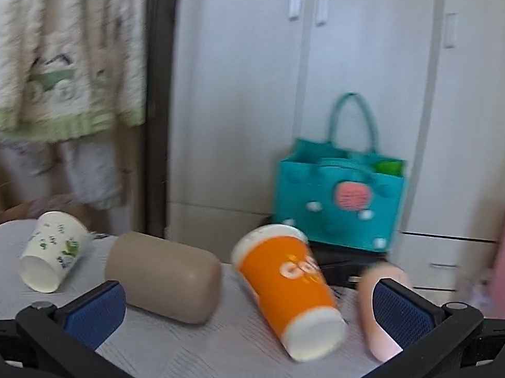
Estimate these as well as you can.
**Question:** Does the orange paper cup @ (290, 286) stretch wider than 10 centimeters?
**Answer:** No

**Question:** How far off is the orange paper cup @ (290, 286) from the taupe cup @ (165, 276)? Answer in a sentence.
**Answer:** The real-world distance between the taupe cup @ (165, 276) and the orange paper cup @ (290, 286) is approximately 12 centimeters.

